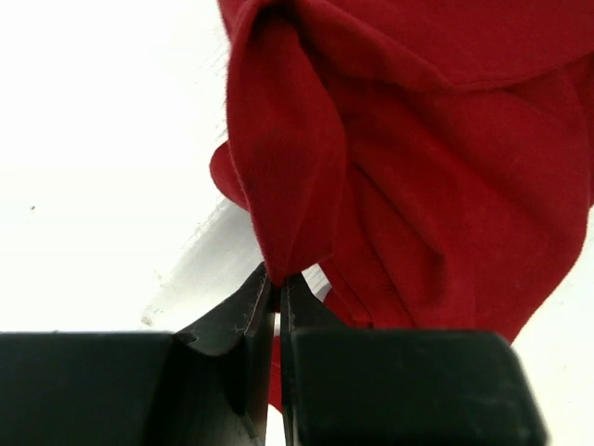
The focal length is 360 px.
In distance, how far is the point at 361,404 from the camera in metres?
0.029

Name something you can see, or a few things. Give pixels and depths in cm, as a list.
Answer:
- dark red shirt (418,167): 16.9 cm

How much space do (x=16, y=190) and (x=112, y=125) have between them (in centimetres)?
6.1

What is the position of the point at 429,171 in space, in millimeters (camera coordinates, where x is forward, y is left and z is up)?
(170, -64, 27)

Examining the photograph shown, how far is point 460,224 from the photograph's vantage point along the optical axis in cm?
17.3

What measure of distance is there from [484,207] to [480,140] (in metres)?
0.035

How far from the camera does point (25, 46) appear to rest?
0.548 feet

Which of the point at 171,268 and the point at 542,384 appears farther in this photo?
the point at 542,384

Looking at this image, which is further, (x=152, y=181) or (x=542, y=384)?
(x=542, y=384)

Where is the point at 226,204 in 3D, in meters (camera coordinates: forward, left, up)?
(0.193, 0.035, 0.013)

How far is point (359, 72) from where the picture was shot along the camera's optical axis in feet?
0.488

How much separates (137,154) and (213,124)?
0.137ft

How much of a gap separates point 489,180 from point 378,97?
0.066m

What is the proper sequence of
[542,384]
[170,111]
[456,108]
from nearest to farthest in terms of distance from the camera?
1. [456,108]
2. [170,111]
3. [542,384]

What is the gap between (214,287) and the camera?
8.06 inches

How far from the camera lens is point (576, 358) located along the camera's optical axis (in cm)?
23.3

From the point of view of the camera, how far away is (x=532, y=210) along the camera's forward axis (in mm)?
170

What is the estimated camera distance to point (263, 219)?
0.124 metres
